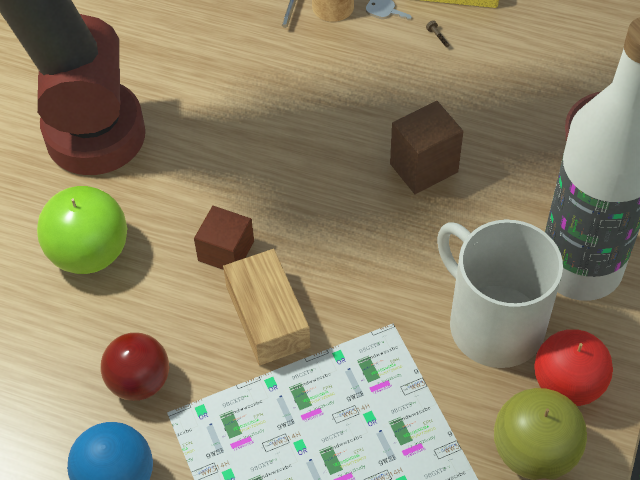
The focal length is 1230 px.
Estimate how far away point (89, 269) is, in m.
1.08
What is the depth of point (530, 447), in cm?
94.5
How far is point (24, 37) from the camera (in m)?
1.04
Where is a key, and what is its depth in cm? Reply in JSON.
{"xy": [384, 9], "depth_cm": 127.8}
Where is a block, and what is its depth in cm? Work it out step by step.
Pixel: (267, 306)
Edges: (247, 257), (287, 355)
Size in pixels = sqrt((287 - 247)**2 + (355 - 257)**2) = 106 px
Actual size ~ 9.3 cm
Distance = focal length * actual size / size in pixels = 1230 * 9.3 / 106 = 107.9 cm
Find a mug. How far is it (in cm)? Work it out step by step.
Pixel: (502, 276)
Edges: (498, 220), (504, 367)
Size in pixels = sqrt((504 - 498)**2 + (367 - 220)**2) = 147 px
Actual size ~ 12.9 cm
Distance = focal length * actual size / size in pixels = 1230 * 12.9 / 147 = 107.9 cm
